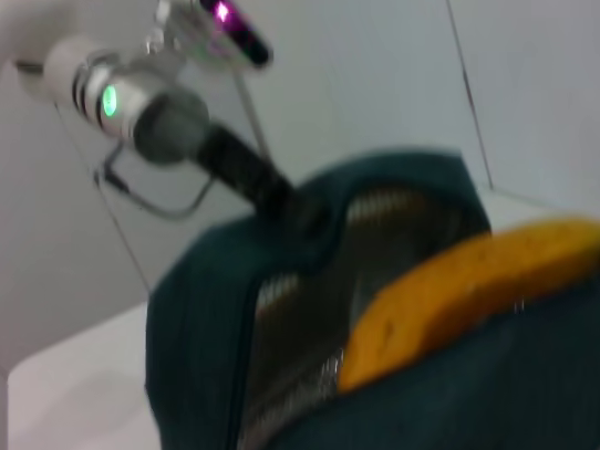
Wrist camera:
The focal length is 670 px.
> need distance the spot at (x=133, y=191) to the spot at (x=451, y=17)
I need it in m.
I'd say 0.955 m.
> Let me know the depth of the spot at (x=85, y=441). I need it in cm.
Roughly 58.5 cm from the viewpoint.
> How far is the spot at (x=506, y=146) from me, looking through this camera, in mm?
704 mm from the camera.
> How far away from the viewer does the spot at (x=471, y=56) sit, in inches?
Close to 26.8 in.
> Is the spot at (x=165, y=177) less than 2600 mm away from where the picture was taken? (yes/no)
Yes
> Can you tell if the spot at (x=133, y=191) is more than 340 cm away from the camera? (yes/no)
No
